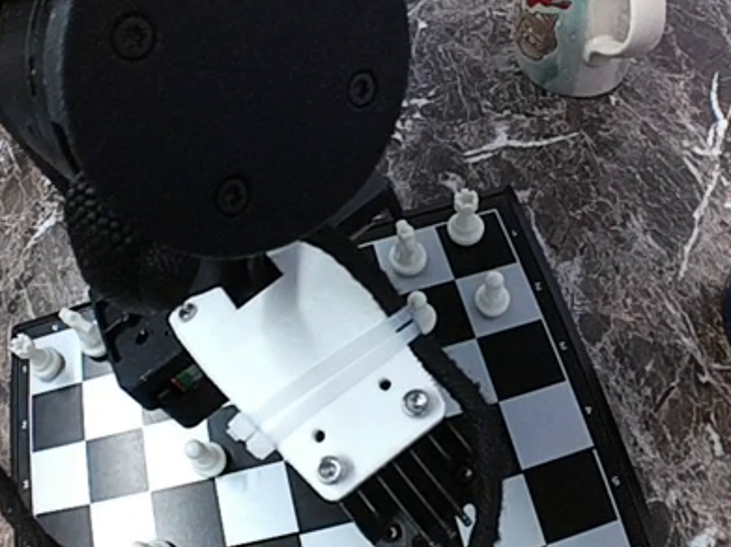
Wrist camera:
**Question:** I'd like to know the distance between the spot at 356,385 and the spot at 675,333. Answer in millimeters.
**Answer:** 205 millimeters.

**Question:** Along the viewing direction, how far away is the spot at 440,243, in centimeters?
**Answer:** 30.9 centimeters.

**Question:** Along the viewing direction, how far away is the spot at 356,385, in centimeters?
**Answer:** 15.1 centimeters.

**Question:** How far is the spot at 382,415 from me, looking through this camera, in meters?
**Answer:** 0.148 meters.

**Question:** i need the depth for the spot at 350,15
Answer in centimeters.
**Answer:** 9.1 centimeters.

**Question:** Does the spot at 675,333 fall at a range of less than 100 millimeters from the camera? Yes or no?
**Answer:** No.

